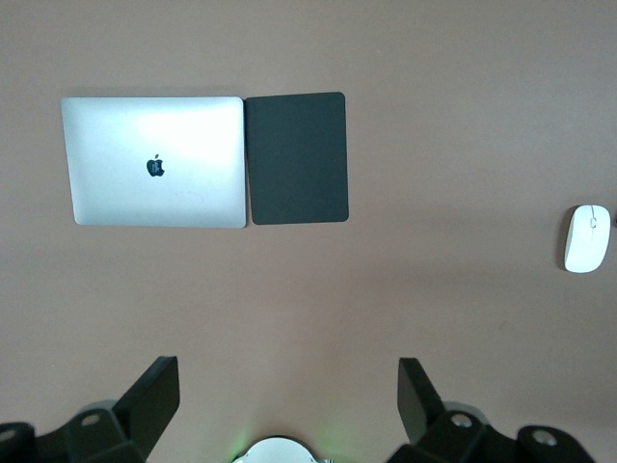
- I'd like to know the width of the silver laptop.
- approx. 0.210 metres
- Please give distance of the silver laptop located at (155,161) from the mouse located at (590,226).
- approx. 0.713 metres
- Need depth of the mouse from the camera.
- approx. 0.591 metres
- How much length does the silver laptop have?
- approx. 0.303 metres
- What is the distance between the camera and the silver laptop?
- approx. 0.618 metres
